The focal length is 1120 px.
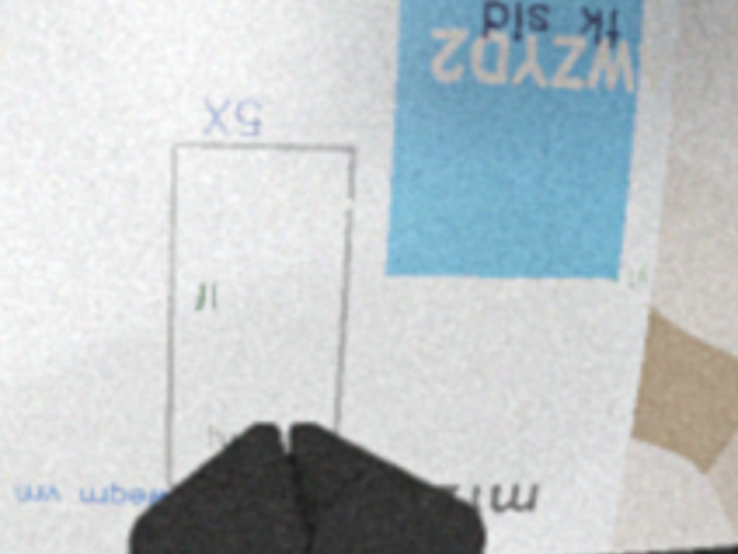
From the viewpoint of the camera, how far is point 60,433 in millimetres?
273

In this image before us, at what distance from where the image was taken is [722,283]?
11.49 inches

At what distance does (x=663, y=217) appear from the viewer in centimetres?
28.4

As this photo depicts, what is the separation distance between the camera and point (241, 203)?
265 mm

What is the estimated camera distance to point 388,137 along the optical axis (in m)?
0.266

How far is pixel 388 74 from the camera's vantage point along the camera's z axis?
0.860 feet

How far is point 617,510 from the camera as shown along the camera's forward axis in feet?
1.002

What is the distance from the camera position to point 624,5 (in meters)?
0.267
